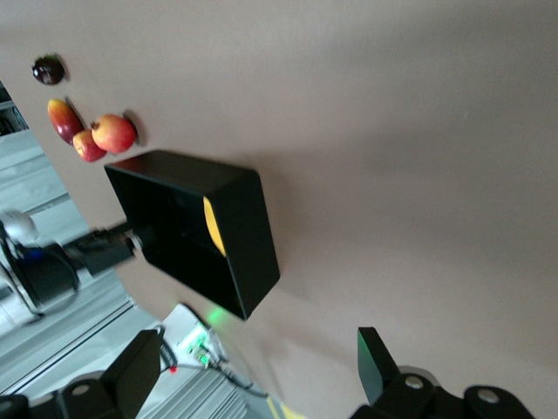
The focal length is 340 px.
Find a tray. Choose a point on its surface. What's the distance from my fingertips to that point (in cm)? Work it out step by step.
Where the fingertips would meet: pixel (258, 333), depth: about 16.4 cm
Tray: pixel (196, 232), depth: about 73.3 cm
Forward = object depth - fingertip depth = 73.3 - 16.4 = 56.9 cm
Right of the fingertips: about -17.3 cm
Down from the fingertips: about -1.3 cm
Straight-line distance = sqrt(forward^2 + right^2 + down^2) = sqrt(56.9^2 + (-17.3)^2 + (-1.3)^2) = 59.5 cm
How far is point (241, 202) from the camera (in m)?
0.49
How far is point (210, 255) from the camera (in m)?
0.72
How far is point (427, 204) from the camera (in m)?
0.35
